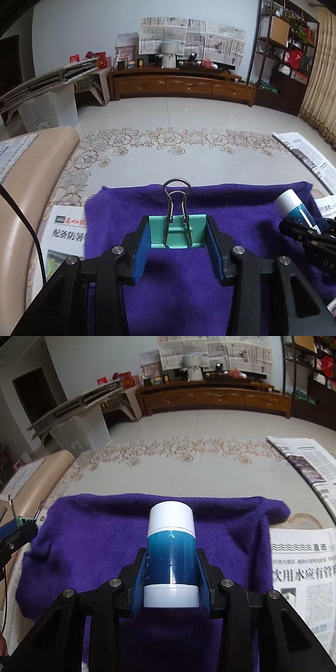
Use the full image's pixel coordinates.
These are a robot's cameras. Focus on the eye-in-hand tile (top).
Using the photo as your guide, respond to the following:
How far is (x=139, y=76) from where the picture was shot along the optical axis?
1.61 metres

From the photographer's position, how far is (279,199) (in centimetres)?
16.0

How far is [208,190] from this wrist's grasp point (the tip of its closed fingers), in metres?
0.09

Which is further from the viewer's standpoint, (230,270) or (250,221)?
(250,221)

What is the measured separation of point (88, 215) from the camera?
0.18m

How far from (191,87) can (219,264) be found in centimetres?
194.9

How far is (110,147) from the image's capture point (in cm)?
33.3

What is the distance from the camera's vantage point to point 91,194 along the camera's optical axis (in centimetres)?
23.7

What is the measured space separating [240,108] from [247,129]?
0.55m

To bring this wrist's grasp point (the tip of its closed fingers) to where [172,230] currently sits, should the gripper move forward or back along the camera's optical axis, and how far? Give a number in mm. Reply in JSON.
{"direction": "back", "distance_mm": 19}

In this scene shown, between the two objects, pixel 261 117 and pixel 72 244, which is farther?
pixel 261 117

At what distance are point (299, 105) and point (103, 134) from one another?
9.565 feet

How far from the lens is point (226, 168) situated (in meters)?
0.29

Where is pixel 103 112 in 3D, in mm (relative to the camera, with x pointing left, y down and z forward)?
(688, -594, 1521)

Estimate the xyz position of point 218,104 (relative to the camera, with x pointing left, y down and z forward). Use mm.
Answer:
(-597, -781, 1751)

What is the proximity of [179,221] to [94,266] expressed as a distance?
2.64 inches

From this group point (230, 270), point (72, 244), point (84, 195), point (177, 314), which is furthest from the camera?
point (84, 195)

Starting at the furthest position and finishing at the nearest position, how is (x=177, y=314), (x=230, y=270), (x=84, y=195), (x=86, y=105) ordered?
(x=86, y=105)
(x=84, y=195)
(x=177, y=314)
(x=230, y=270)

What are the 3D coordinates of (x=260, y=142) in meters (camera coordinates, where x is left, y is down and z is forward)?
(-0.245, -0.072, 0.370)

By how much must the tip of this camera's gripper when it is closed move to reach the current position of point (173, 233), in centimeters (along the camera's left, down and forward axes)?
(0.4, 0.4, -1.8)

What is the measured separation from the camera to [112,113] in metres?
1.50

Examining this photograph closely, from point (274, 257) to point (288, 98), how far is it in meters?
2.68

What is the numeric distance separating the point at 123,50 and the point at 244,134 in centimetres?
212.6

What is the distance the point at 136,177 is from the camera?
267 millimetres

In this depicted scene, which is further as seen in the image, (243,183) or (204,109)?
(204,109)

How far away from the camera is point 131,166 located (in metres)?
0.29

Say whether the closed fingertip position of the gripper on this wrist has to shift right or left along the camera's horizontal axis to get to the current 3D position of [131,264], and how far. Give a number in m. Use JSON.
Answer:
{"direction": "left", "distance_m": 0.026}
